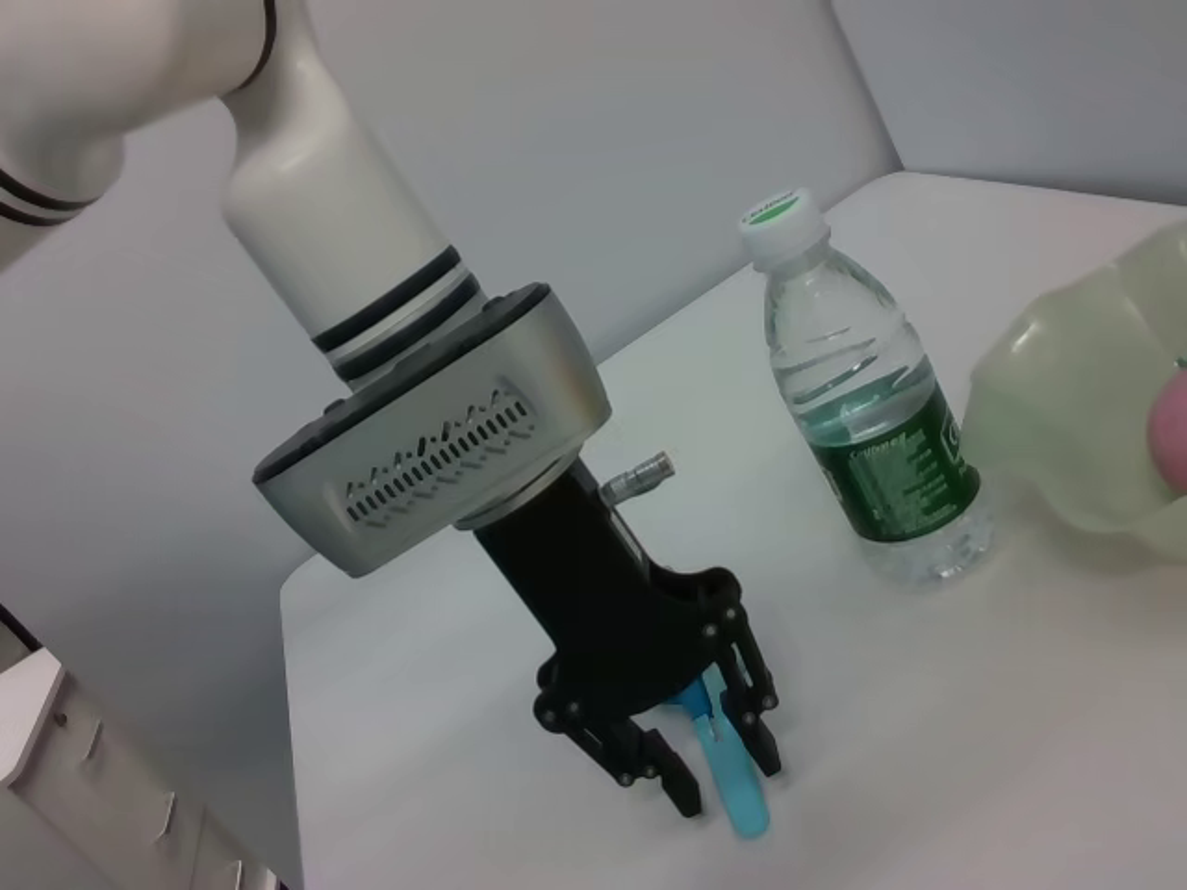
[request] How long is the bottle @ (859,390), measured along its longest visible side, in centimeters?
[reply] approximately 17.8 centimeters
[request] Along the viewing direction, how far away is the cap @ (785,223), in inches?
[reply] approximately 16.6 inches
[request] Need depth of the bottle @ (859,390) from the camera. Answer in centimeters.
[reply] approximately 44.4 centimeters
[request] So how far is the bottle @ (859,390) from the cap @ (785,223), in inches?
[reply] approximately 2.9 inches
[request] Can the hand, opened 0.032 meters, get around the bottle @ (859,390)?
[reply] no
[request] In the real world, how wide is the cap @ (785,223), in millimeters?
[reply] approximately 30 millimeters
